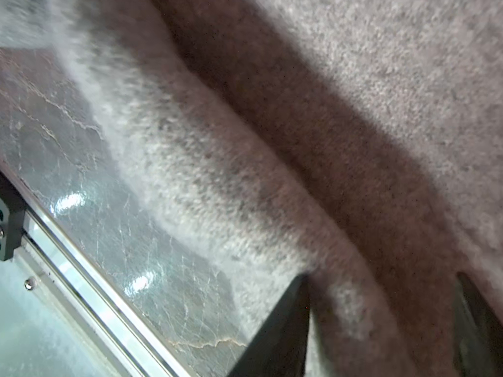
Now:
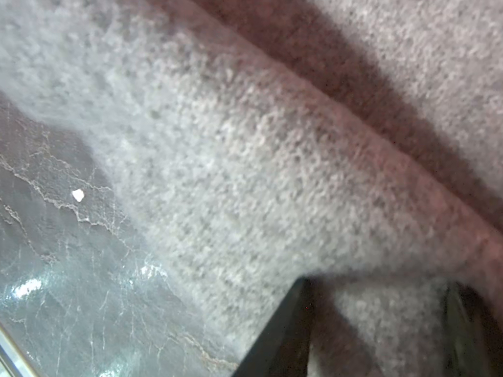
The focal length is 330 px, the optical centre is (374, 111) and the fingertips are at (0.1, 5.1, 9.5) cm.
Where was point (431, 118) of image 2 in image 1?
[336, 94]
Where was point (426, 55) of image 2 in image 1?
[333, 48]
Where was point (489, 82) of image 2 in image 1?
[375, 71]
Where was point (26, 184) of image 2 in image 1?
[56, 108]
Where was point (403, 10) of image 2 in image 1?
[317, 11]
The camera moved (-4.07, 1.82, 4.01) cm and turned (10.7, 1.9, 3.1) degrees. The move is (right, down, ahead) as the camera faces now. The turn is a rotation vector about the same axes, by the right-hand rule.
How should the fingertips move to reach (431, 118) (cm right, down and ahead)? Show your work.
Match in image 1: (336, 94)
Lens distortion: small
Without the rotation = (336, 94) rotated by (-10.7, -1.9, -3.1) degrees = (325, 158)
Shift in x = 325 - 431 = -106 px
Pixels from centre = 325 - 374 = -49 px
Depth = (focal length * move right - pixels from centre * move ahead) / shift = (330 * (-4.07) - (-49) * 4.01) / (-106) = (-1343.1 - (-196.49)) / (-106) = -1146.61 / (-106) = 10.8 cm
Right of the camera = (x - centre x) * depth / focal length = (431 - 374) * 10.8 / 330 = 1.9 cm
Down from the camera = (y - centre y) * depth / focal length = (118 - 111) * 10.8 / 330 = 0.2 cm
From the fingertips = (right, down, depth) - fingertips = (1.9, 0.2, 10.8) - (0.1, 5.1, 9.5) = (1.8, -4.9, 1.3) cm
Between the fingers? no
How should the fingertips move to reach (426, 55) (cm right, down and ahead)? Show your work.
Match in image 1: (333, 48)
Lens distortion: small
Without the rotation = (333, 48) rotated by (-10.7, -1.9, -3.1) degrees = (321, 113)
Shift in x = 321 - 426 = -105 px
Pixels from centre = 321 - 374 = -53 px
Depth = (focal length * move right - pixels from centre * move ahead) / shift = (330 * (-4.07) - (-53) * 4.01) / (-105) = (-1343.1 - (-212.53)) / (-105) = -1130.57 / (-105) = 10.8 cm
Right of the camera = (x - centre x) * depth / focal length = (426 - 374) * 10.8 / 330 = 1.7 cm
Down from the camera = (y - centre y) * depth / focal length = (55 - 111) * 10.8 / 330 = -1.8 cm
From the fingertips = (right, down, depth) - fingertips = (1.7, -1.8, 10.8) - (0.1, 5.1, 9.5) = (1.6, -6.9, 1.3) cm
Between the fingers? no
